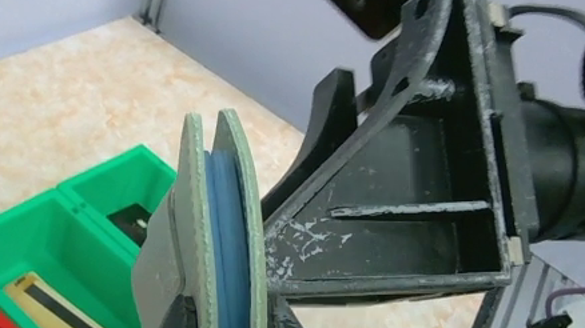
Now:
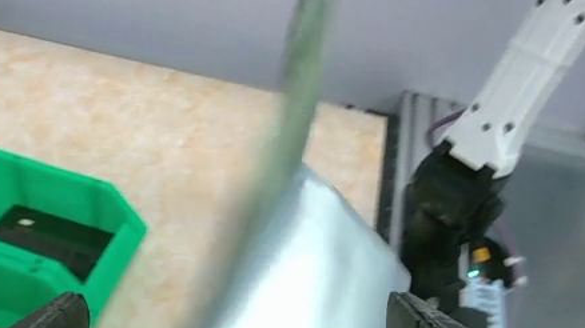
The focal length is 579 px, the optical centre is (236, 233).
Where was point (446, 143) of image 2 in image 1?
[566, 317]
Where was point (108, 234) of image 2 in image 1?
hidden
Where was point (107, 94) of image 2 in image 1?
[248, 138]
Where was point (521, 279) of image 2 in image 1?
out of view
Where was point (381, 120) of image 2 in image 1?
hidden
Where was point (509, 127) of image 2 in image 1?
out of view
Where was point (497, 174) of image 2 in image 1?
out of view
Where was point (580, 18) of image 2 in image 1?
out of view
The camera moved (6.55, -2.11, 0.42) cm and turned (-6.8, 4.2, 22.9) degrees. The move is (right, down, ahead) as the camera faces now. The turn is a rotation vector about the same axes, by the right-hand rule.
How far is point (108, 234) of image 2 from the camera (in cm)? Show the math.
Match in image 1: hidden, so can't triangulate
Depth by eye ≈ 61.9 cm
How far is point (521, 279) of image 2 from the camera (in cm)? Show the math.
Match in image 1: out of view, so can't triangulate
Depth by eye ≈ 65.5 cm
